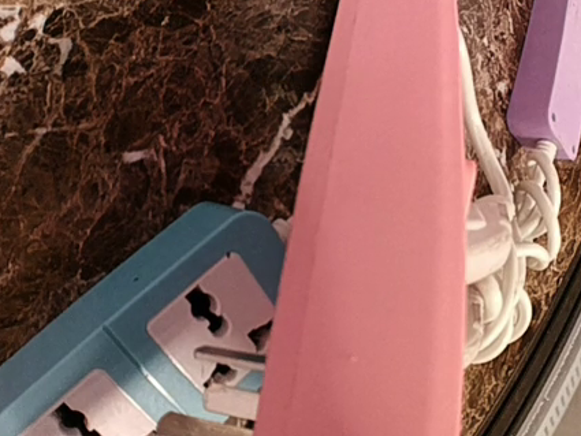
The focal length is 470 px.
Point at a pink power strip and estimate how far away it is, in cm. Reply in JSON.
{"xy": [360, 406], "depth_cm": 6.1}
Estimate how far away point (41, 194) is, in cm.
11.9
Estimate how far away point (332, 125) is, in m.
0.09
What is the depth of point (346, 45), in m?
0.10
